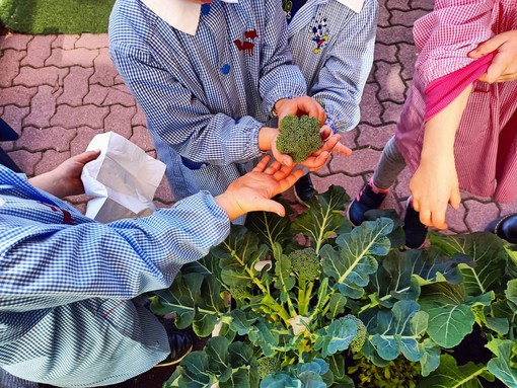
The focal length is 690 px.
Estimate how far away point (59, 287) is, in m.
0.916
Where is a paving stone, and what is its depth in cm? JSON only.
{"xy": [46, 139], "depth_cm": 201.0}
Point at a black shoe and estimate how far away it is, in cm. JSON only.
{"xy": [414, 228], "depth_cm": 156.0}
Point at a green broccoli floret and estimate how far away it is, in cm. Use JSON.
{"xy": [299, 137], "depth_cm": 106.1}
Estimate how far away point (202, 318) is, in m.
1.081
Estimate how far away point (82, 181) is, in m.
1.343
